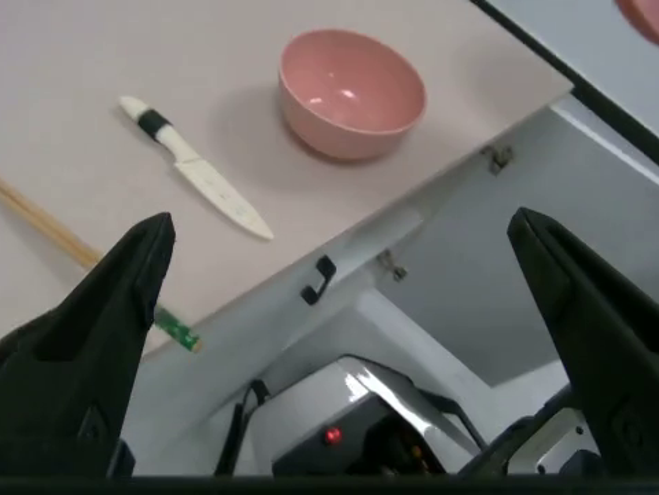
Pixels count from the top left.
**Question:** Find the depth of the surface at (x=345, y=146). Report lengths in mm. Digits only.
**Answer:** 408

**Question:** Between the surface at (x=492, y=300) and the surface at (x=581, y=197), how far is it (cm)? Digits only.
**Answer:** 32.1

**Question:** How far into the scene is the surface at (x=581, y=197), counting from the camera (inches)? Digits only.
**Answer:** 28.3

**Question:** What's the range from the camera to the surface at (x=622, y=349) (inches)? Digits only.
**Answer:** 3.4

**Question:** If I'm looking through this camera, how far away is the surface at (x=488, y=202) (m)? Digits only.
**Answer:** 0.827

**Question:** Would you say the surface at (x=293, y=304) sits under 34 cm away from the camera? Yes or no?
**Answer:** No.

